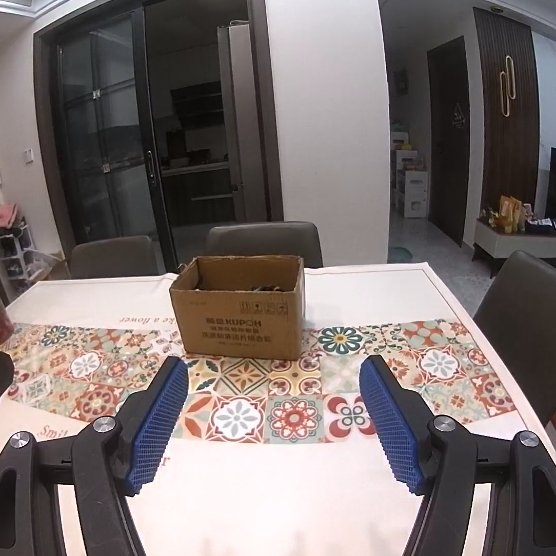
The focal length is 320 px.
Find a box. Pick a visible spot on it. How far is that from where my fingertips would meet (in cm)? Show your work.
Where the fingertips would meet: at (275, 364), depth ≈ 12.9 cm
Box: at (223, 318), depth ≈ 55.7 cm
Forward = object depth − fingertip depth = 55.7 − 12.9 = 42.8 cm
Right of the fingertips ≈ -8.9 cm
Down from the fingertips ≈ 3.7 cm
Distance = √(forward² + right² + down²) = √(42.8² + (-8.9)² + 3.7²) = 43.9 cm
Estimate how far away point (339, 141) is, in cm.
150.8
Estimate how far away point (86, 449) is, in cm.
6.6
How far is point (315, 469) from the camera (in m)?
0.372
